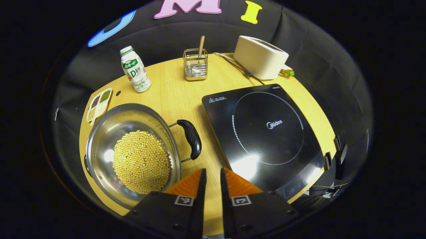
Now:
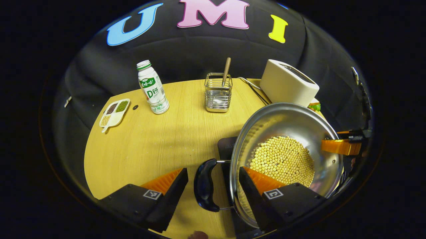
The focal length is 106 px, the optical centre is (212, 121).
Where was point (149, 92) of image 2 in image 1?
[132, 72]
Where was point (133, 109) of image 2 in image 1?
[116, 95]
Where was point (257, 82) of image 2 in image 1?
[231, 55]
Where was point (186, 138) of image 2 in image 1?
[172, 106]
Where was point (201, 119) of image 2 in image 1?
[183, 87]
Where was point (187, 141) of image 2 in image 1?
[173, 108]
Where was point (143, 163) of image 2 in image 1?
[135, 138]
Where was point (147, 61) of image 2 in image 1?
[130, 47]
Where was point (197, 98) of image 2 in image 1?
[177, 72]
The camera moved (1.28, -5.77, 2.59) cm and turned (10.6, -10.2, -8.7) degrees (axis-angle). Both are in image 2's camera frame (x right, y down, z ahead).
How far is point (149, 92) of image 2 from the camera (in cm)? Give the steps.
Match in image 1: (132, 72)
Lens distortion: too large to triangulate
Depth ≈ 25.0 cm
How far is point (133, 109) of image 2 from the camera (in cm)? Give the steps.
Match in image 1: (116, 95)
Lens distortion: too large to triangulate
Depth ≈ 34.6 cm
